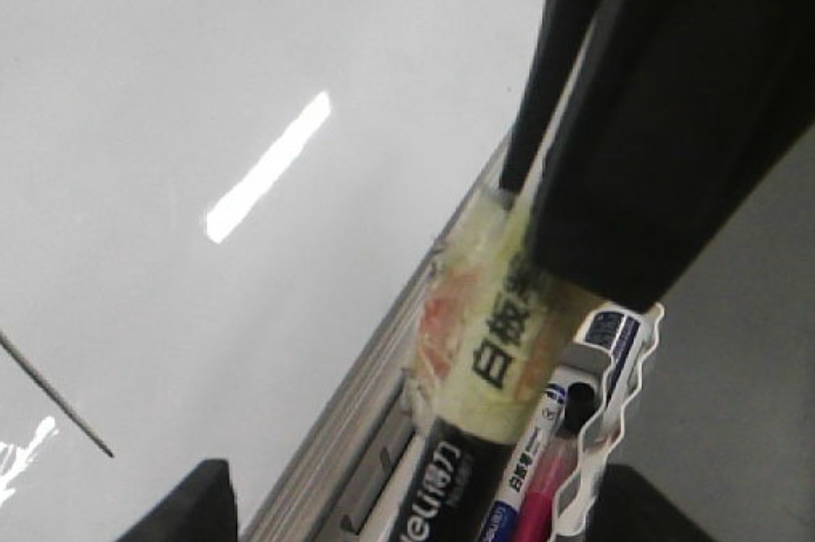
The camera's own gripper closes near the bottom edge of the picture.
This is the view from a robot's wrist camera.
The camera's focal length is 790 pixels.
- Please report the left/right offset of the marker at 438,509 from the gripper.
- 0.003 m to the right, more or less.
- Is the whiteboard at 141,85 leftwards compared to the claw? (yes/no)
- yes
- How far must the end effector move forward until its tips are level with the whiteboard at 141,85?
- Around 0.157 m to go.
- Going by the picture from the wrist, should the gripper shift up or shift down to point at the whiteboard at 141,85?
- In the picture, up.
